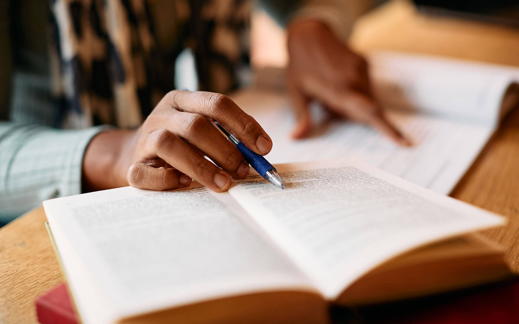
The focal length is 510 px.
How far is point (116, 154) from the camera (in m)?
0.453
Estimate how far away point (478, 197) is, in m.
0.442
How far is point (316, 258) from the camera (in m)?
0.284
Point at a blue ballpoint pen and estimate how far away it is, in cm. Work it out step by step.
Pixel: (255, 161)
Endpoints: (215, 122), (284, 187)
Size in the image = sqrt((284 - 215)^2 + (187 - 122)^2) = 95 px
Real size ≈ 6.8 cm
Distance from the camera = focal length * real size / size in the image = 510 * 6.8 / 95 = 36.5 cm
